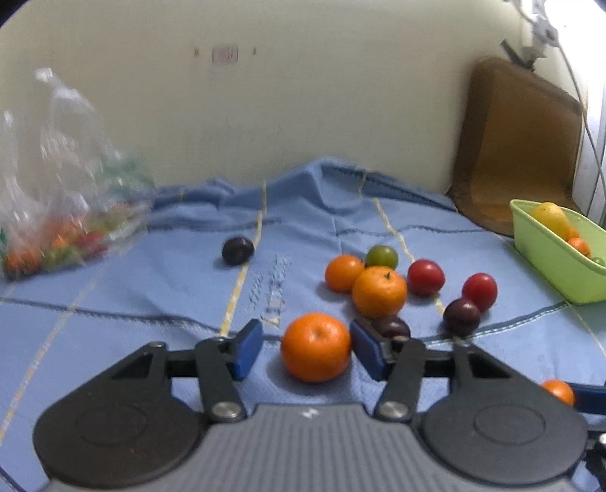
The estimated depth of the spot at pixel (373, 156) from the camera is 0.390 meters.
A straight line from the spot at pixel (373, 156) to the spot at pixel (283, 294) would be 0.274 meters long.
The spot at pixel (324, 418) sits 0.058 meters from the camera.
From where the picture was taken, the spot at pixel (483, 235) is about 0.315 meters away.
Relative to the camera, the spot at pixel (283, 294) sits at a depth of 0.215 meters.
